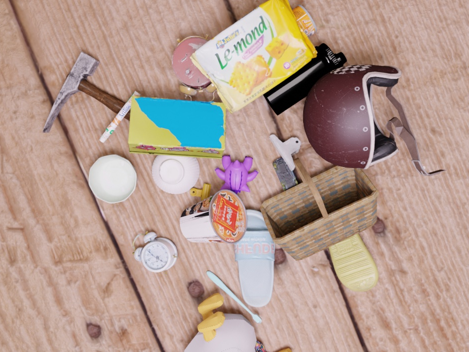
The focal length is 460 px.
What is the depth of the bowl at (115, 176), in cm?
111.4
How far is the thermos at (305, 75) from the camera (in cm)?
106.2
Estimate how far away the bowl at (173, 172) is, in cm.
110.5
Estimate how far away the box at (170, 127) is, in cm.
106.0
